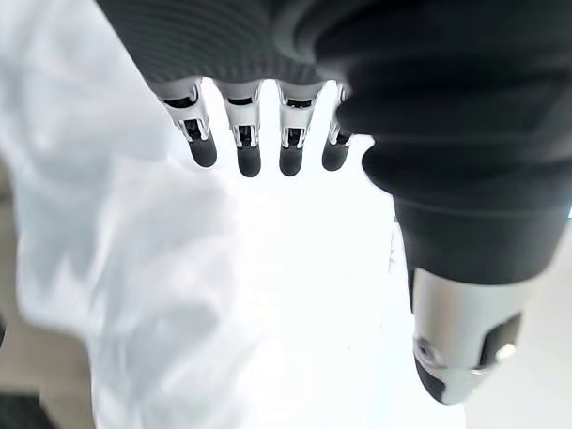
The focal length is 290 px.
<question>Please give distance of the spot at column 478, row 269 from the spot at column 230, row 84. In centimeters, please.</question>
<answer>8.7</answer>
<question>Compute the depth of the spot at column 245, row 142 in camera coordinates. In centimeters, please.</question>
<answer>15.0</answer>
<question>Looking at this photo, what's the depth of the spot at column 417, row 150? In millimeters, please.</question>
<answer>63</answer>
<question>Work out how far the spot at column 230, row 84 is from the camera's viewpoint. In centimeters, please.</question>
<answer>9.6</answer>
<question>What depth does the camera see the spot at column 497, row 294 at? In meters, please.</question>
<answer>0.068</answer>
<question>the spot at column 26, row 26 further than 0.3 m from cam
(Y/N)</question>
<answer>N</answer>
